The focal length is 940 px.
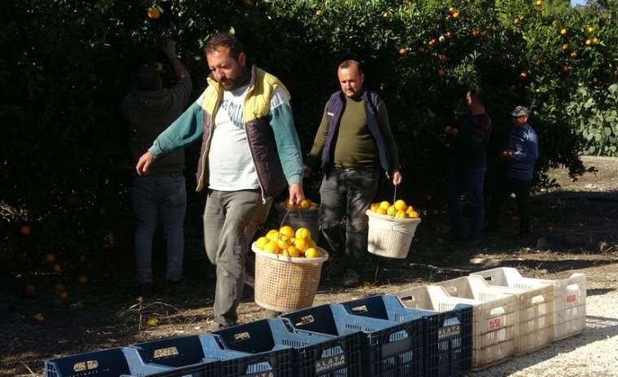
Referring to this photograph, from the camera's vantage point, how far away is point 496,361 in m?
5.92

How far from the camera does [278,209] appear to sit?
8430 mm

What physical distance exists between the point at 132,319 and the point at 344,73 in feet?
9.09

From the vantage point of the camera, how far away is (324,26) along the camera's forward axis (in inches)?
384

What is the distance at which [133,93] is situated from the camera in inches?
300

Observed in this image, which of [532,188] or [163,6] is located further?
[532,188]

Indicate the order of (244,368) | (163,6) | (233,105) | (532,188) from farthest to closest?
(532,188)
(163,6)
(233,105)
(244,368)

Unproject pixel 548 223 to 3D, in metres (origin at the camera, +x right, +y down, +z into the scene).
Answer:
(3.31, 0.48, 12.98)

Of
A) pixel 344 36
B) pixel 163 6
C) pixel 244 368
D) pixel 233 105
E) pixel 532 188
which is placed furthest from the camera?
pixel 532 188

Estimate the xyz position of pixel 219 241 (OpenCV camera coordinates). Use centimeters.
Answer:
(-58, 34, 609)

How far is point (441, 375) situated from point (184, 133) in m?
2.28

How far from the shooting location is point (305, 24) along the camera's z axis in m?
9.67

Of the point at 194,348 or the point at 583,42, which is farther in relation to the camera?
the point at 583,42

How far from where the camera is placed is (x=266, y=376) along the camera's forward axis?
4.50m

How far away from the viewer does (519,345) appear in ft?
20.1

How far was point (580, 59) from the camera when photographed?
13102 mm

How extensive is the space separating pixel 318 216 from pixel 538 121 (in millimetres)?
4725

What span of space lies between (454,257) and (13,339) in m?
5.30

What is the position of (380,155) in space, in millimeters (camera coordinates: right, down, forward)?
(629, -295, 8297)

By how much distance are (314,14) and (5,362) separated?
521cm

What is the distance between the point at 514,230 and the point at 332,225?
464 centimetres

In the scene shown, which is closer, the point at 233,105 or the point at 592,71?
the point at 233,105

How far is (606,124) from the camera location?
20469mm
